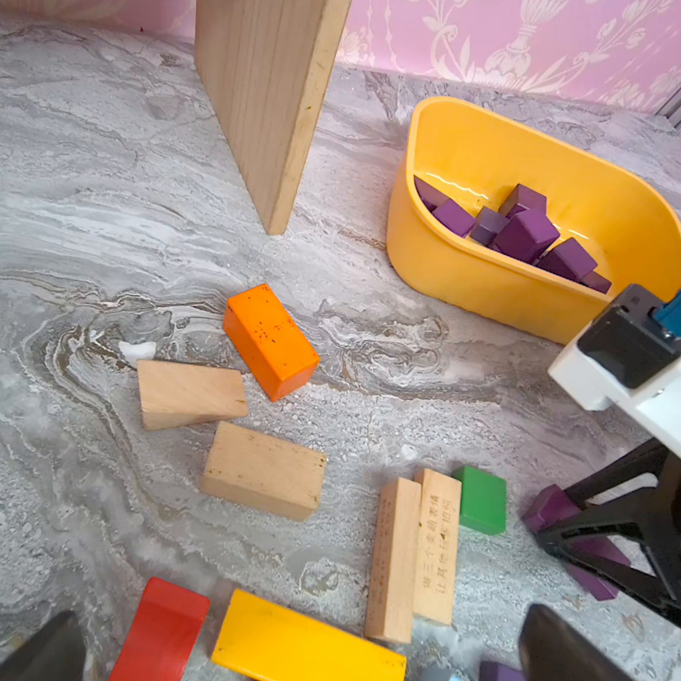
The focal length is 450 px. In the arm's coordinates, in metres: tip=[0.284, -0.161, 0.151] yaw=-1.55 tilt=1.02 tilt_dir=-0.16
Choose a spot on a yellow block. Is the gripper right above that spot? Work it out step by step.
Yellow block: at (276, 645)
Where the gripper would land: (226, 638)
Gap right in the image ≈ 0.023 m
Gap up in the image ≈ -0.002 m
Image right, in the arm's axes = (cos(yaw), sin(yaw)) = (cos(-1.55), sin(-1.55)) = (0.021, -1.000)
Image up, in the arm's axes = (-sin(yaw), cos(yaw)) = (1.000, 0.021)
Move = gap right × image right + gap up × image up = 0.023 × (0.021, -1.000) + (-0.002) × (1.000, 0.021) = (-0.002, -0.023) m
Goal = tip + move = (0.284, -0.161) + (-0.002, -0.023) = (0.282, -0.184) m
Distance to move = √((-0.002)² + (-0.023)²) = 0.023 m
Lined up (within 0.02 m)? 0.023 ≥ 0.02, so no
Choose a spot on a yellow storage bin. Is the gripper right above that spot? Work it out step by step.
Yellow storage bin: at (474, 152)
Where the gripper would land: (226, 638)
Gap right in the image ≈ 0.184 m
Gap up in the image ≈ 0.352 m
Image right, in the arm's axes = (cos(yaw), sin(yaw)) = (cos(-1.55), sin(-1.55)) = (0.021, -1.000)
Image up, in the arm's axes = (-sin(yaw), cos(yaw)) = (1.000, 0.021)
Move = gap right × image right + gap up × image up = 0.184 × (0.021, -1.000) + 0.352 × (1.000, 0.021) = (0.356, -0.177) m
Goal = tip + move = (0.284, -0.161) + (0.356, -0.177) = (0.640, -0.338) m
Distance to move = √(0.356² + (-0.177)²) = 0.398 m
Lined up (within 0.02 m)? 0.398 ≥ 0.02, so no
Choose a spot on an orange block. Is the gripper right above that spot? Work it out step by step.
Orange block: at (280, 356)
Where the gripper would land: (226, 638)
Gap right in the image ≈ 0.018 m
Gap up in the image ≈ 0.134 m
Image right, in the arm's axes = (cos(yaw), sin(yaw)) = (cos(-1.55), sin(-1.55)) = (0.021, -1.000)
Image up, in the arm's axes = (-sin(yaw), cos(yaw)) = (1.000, 0.021)
Move = gap right × image right + gap up × image up = 0.018 × (0.021, -1.000) + 0.134 × (1.000, 0.021) = (0.134, -0.015) m
Goal = tip + move = (0.284, -0.161) + (0.134, -0.015) = (0.418, -0.176) m
Distance to move = √(0.134² + (-0.015)²) = 0.135 m
Lined up (within 0.02 m)? 0.135 ≥ 0.02, so no
